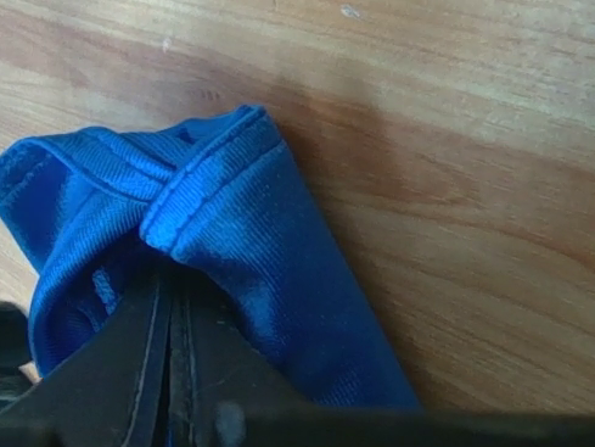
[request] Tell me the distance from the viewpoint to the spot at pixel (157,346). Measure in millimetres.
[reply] Roughly 104 millimetres.
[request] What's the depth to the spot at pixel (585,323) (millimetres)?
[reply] About 106 millimetres.
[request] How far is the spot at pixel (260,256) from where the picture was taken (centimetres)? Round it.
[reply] That's 12 centimetres.
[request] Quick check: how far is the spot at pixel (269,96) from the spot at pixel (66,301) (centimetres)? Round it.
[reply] Straight line: 5 centimetres.
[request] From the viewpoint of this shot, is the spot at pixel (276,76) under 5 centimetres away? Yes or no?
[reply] no
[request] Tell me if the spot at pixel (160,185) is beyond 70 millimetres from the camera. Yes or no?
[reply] yes
